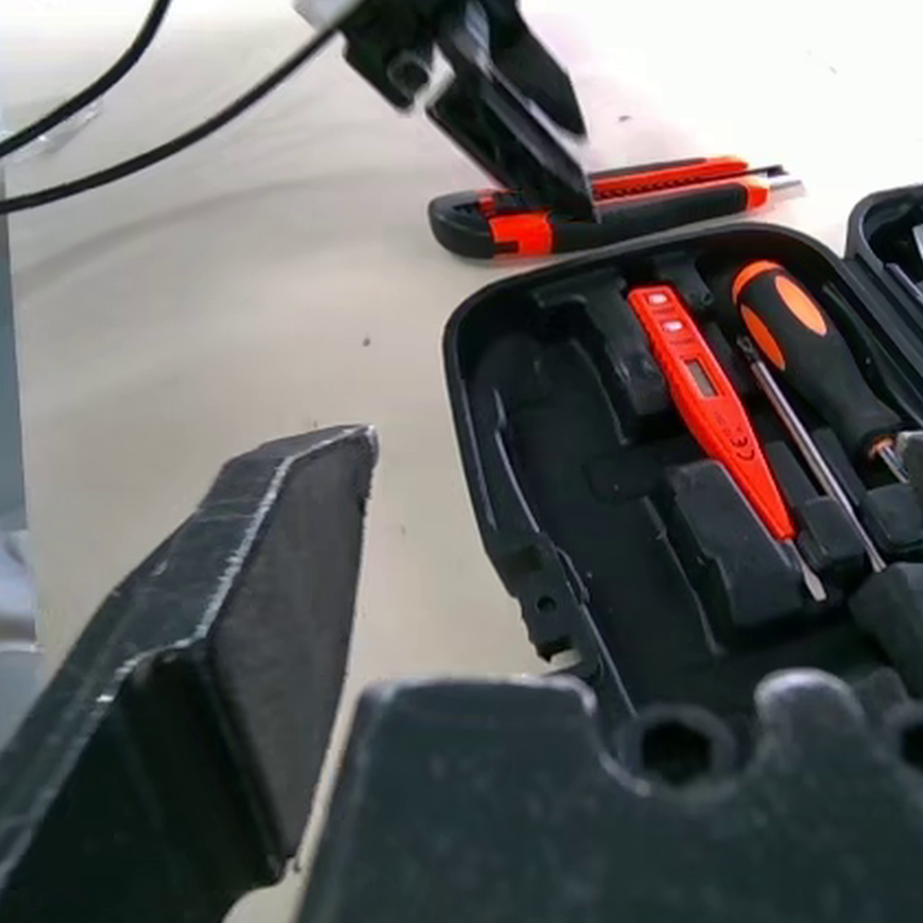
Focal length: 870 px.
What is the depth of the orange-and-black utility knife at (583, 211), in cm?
34.4
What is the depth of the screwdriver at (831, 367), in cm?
27.2
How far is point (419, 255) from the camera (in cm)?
34.2
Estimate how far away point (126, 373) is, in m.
0.303
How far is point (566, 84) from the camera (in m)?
0.336
